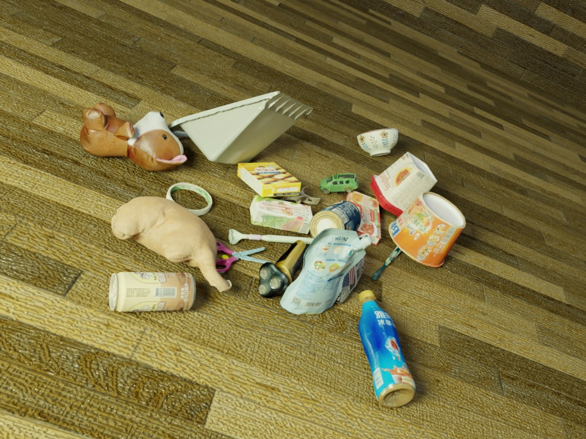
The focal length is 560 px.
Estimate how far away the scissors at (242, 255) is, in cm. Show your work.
Edge pixels: (217, 259), (266, 262)
Real size across the line of sight ≈ 8.8 cm
Size in pixels = √((266 − 217)² + (262 − 259)²) = 49 px
Distance = focal length × real size ÷ size in pixels = 560 × 8.8 ÷ 49 = 100.6 cm
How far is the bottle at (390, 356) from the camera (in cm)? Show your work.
Edge pixels: (362, 291), (401, 406)
Real size across the line of sight ≈ 20.6 cm
Size in pixels = √((401 − 362)² + (406 − 291)²) = 121 px
Distance = focal length × real size ÷ size in pixels = 560 × 20.6 ÷ 121 = 95.3 cm
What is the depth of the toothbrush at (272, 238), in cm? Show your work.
Edge pixels: (228, 238), (312, 238)
Real size across the line of sight ≈ 16.4 cm
Size in pixels = 312 − 228 = 84 px
Distance = focal length × real size ÷ size in pixels = 560 × 16.4 ÷ 84 = 109.3 cm
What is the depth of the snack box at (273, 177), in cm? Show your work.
Edge pixels: (241, 179), (298, 179)
Real size across the line of sight ≈ 12.1 cm
Size in pixels = 298 − 241 = 57 px
Distance = focal length × real size ÷ size in pixels = 560 × 12.1 ÷ 57 = 118.9 cm
